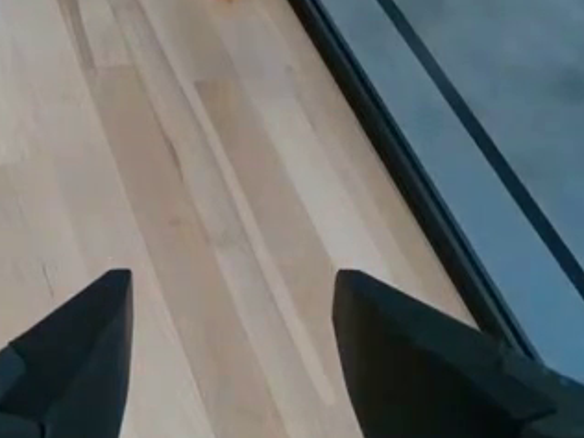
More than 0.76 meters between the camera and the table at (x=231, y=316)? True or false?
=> False.
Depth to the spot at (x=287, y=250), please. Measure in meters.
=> The spot at (x=287, y=250) has a depth from the camera of 0.478 meters.
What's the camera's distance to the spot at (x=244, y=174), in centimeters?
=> The spot at (x=244, y=174) sits 49.7 centimeters from the camera.
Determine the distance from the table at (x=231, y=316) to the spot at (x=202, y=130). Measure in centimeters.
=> The table at (x=231, y=316) and the spot at (x=202, y=130) are 16.4 centimeters apart.
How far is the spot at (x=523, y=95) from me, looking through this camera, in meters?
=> The camera is separated from the spot at (x=523, y=95) by 2.234 meters.
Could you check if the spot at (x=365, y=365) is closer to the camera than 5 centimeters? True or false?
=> False.
